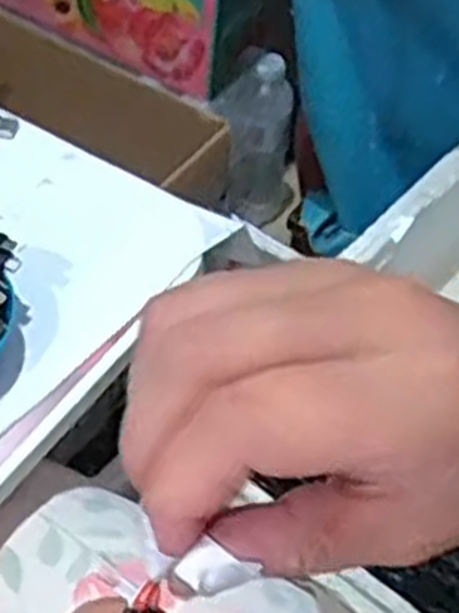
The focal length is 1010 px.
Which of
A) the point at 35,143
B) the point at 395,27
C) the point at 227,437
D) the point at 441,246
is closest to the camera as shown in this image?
the point at 227,437

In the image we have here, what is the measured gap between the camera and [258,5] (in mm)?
1032

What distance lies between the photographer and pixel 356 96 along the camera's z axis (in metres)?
0.902

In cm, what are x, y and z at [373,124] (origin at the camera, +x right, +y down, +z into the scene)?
(12.8, -16.3, 92.0)

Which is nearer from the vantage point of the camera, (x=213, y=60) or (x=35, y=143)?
(x=35, y=143)

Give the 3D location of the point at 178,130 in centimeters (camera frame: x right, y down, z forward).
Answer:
(-4.5, -15.1, 86.7)

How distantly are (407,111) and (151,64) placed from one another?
0.988 feet

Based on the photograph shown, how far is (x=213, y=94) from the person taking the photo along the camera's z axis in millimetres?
1075

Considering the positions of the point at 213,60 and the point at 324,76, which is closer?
the point at 324,76

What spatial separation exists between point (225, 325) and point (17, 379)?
0.275 m

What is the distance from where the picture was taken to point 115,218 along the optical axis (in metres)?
0.542

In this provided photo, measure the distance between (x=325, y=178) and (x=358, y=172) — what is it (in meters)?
0.031

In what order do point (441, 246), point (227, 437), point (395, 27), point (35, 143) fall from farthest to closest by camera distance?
point (441, 246) > point (395, 27) > point (35, 143) > point (227, 437)

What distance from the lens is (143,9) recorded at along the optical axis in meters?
1.018

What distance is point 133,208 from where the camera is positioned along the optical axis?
54.9 centimetres

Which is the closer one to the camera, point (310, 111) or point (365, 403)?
point (365, 403)

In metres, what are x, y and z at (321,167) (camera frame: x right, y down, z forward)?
(0.086, -0.131, 0.961)

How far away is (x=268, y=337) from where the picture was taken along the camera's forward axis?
0.721 feet

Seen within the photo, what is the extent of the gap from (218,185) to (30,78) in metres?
0.235

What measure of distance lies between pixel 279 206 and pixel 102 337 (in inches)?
30.13

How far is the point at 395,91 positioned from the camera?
0.898 metres

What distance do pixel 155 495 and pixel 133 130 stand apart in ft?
2.347

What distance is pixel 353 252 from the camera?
883 millimetres
